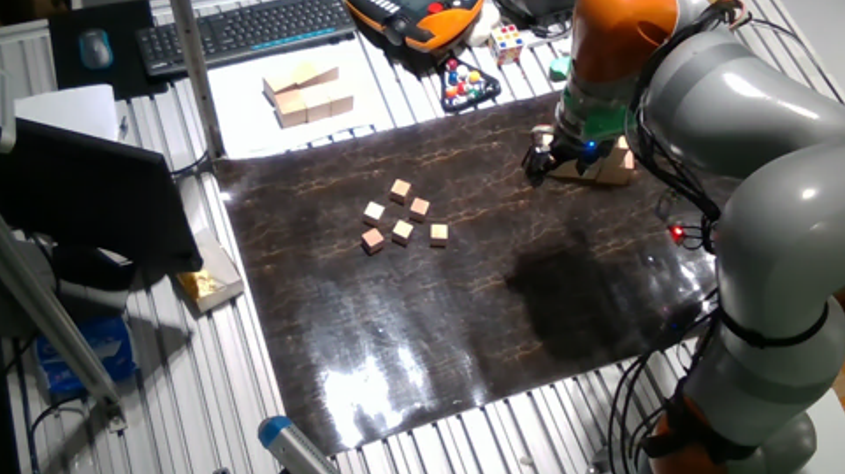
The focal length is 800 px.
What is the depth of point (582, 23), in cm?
100.2
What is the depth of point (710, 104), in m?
0.83
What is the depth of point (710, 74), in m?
0.84
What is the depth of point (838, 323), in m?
0.81
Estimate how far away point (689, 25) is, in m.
1.00
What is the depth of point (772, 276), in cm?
71.9
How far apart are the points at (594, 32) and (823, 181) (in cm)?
38.0
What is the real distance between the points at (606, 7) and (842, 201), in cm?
39.3
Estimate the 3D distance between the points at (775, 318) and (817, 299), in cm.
4.2
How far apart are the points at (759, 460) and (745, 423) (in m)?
0.07
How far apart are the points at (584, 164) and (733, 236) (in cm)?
61.2
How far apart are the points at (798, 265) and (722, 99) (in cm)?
21.1
